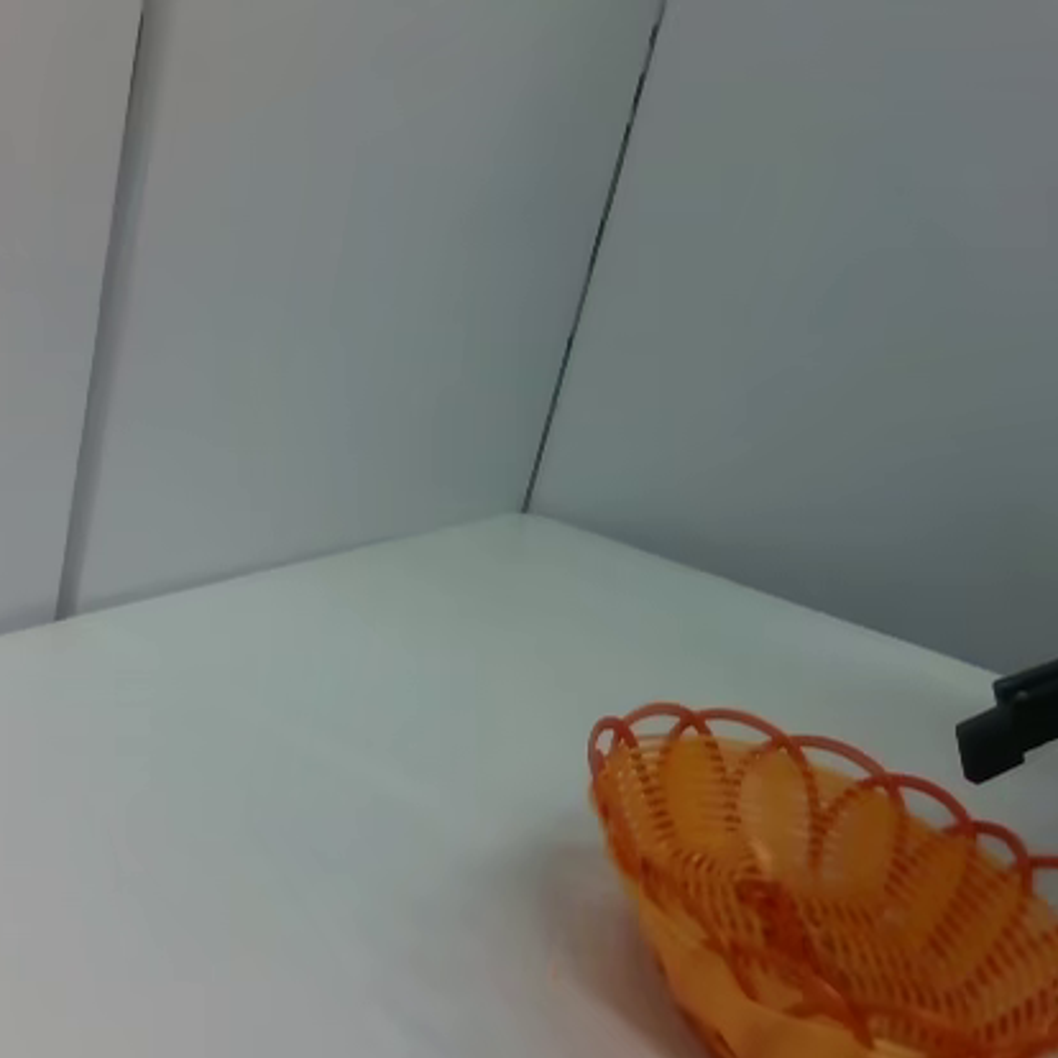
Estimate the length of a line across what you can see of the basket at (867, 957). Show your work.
Actual span ≈ 12.4 cm
Edge pixels: (594, 797), (1052, 1051)
Span in the image = √((1052 - 594)² + (1051 - 797)²) = 524 px
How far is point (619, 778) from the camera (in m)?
0.46
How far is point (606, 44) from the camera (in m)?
0.77
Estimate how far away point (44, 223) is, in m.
0.49
